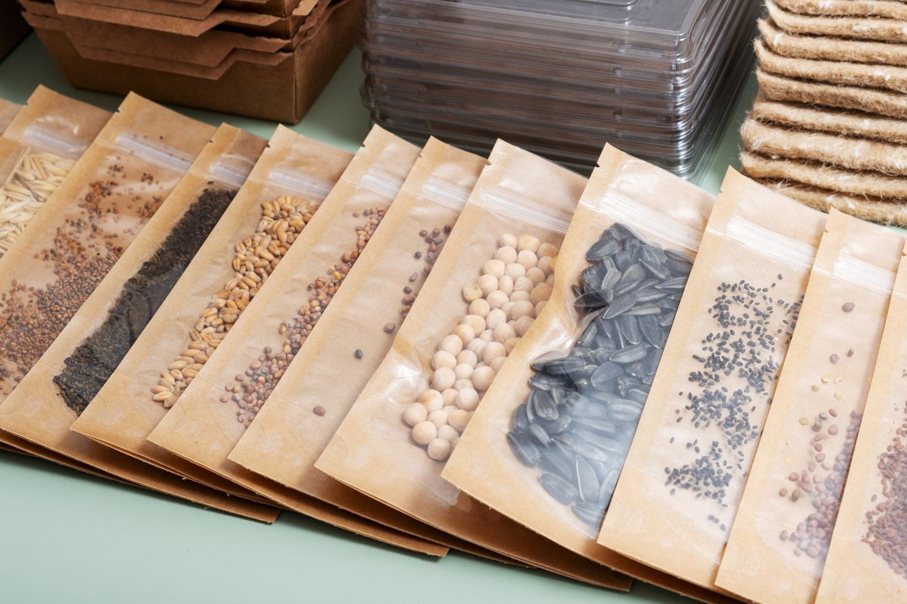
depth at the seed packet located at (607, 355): 44.9 cm.
